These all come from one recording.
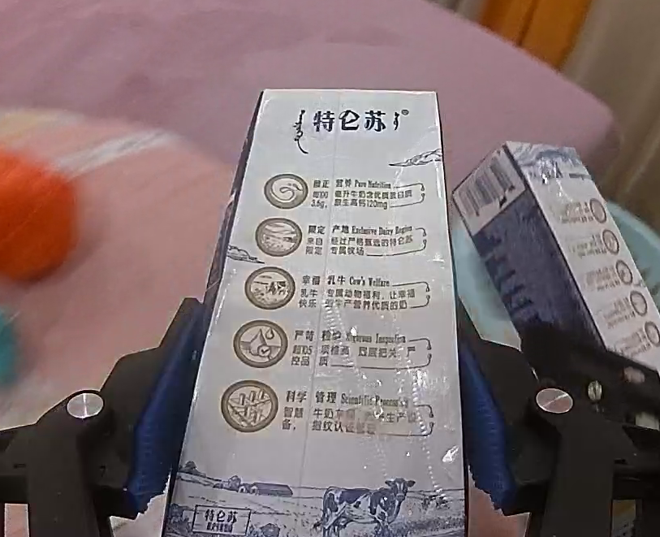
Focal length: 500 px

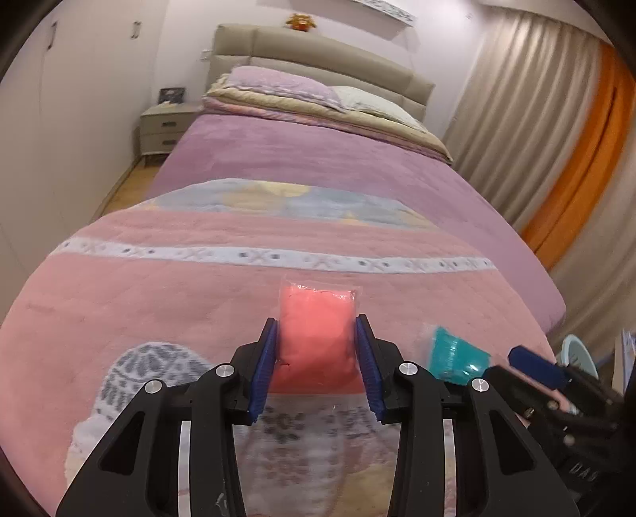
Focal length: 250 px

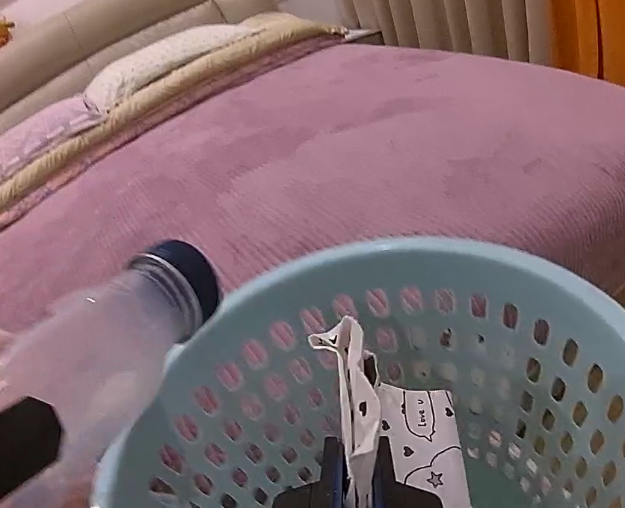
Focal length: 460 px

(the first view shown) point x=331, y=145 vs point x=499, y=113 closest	Point x=331, y=145
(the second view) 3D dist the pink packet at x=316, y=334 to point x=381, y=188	775 mm
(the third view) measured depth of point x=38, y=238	1060 mm
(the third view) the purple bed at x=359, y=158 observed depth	779 mm
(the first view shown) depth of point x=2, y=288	227 mm
